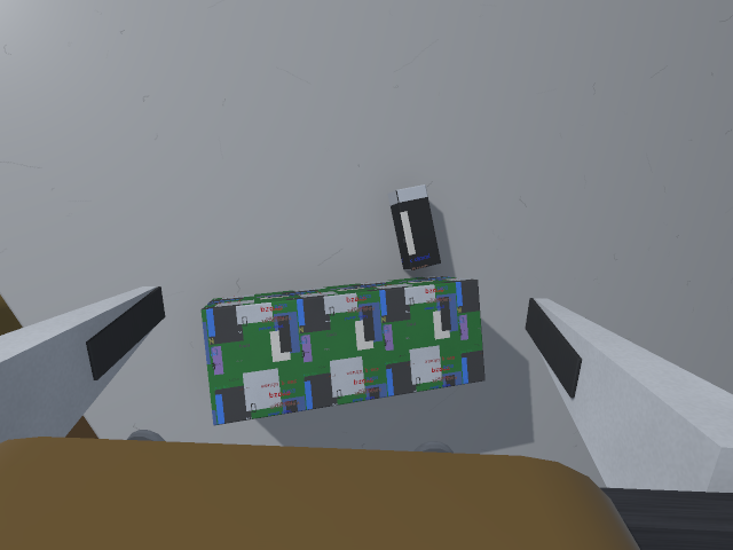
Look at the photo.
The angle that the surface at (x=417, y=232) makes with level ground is 0°.
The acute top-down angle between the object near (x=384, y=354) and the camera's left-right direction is 5°.
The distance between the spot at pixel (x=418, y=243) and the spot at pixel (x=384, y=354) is 11.2 centimeters.
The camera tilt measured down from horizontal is 76°.
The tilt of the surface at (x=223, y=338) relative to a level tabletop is 0°.
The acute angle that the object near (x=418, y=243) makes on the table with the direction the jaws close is 76°.
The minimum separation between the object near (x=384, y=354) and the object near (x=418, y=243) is 0.8 centimeters.
